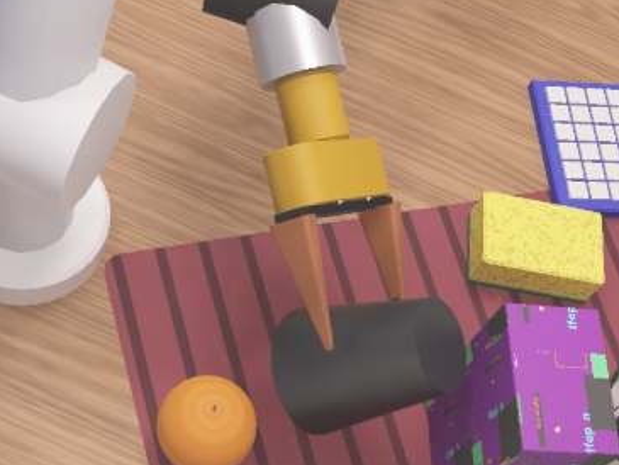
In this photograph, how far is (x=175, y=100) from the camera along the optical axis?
0.952 metres

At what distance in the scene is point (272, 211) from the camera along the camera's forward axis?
92.3 cm

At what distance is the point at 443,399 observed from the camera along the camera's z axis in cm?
83.7

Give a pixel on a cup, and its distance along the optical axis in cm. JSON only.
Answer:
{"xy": [367, 362], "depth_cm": 73.2}

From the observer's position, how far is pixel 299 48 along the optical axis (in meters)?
0.754

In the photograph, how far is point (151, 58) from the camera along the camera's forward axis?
38.05 inches

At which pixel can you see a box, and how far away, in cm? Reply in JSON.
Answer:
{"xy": [523, 416], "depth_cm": 70.6}
